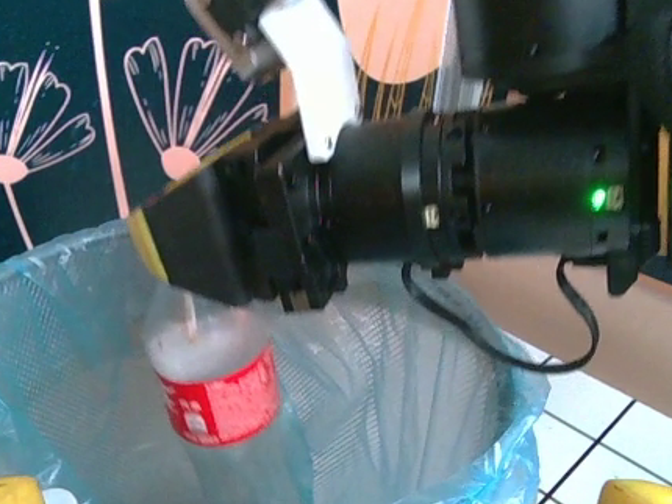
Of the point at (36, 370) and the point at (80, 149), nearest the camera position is the point at (36, 370).
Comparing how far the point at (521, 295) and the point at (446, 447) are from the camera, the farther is the point at (521, 295).
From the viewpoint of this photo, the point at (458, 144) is 8.5in away.
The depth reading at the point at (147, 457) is 14.4in.
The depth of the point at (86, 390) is 13.2in.
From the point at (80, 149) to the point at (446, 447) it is 13.9in.
